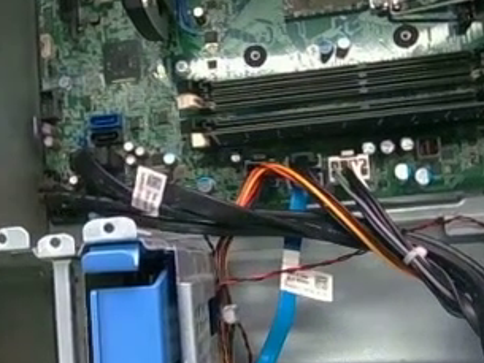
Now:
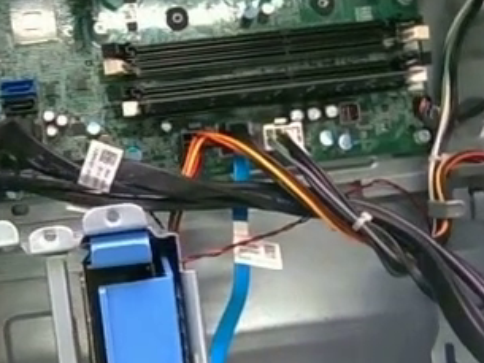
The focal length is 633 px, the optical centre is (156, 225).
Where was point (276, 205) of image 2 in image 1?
[326, 235]
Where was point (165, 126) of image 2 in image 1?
[235, 157]
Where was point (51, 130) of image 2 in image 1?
[130, 160]
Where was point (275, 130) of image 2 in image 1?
[340, 162]
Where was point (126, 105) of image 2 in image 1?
[194, 136]
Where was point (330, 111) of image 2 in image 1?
[406, 144]
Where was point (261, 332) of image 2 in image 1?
out of view
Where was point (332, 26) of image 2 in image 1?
[413, 58]
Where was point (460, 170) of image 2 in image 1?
out of view
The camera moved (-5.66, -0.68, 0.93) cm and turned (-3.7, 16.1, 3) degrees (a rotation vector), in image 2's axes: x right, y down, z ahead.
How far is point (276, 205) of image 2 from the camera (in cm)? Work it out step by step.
Same point in image 1: (326, 235)
Lens distortion: small
Corrected for the turn = (326, 235) rotated by (3.7, -16.1, -3) degrees = (144, 190)
Disparity in x = 144 − 276 = -132 px
Pixels from centre = 144 − 156 = -12 px
Depth = (focal length × move right − pixels from centre × move ahead) ÷ disparity = (633 × (-5.66) − (-12) × 0.93) ÷ (-132) = (-3582.78 − (-11.16)) ÷ (-132) = -3571.62 ÷ (-132) = 27.1 cm
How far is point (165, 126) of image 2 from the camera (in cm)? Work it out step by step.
Same point in image 1: (235, 157)
Lens distortion: small
Corrected for the turn = (235, 157) rotated by (3.7, -16.1, -3) degrees = (51, 115)
Disparity in x = 51 − 165 = -114 px
Pixels from centre = 51 − 156 = -105 px
Depth = (focal length × move right − pixels from centre × move ahead) ÷ disparity = (633 × (-5.66) − (-105) × 0.93) ÷ (-114) = (-3582.78 − (-97.65)) ÷ (-114) = -3485.13 ÷ (-114) = 30.6 cm
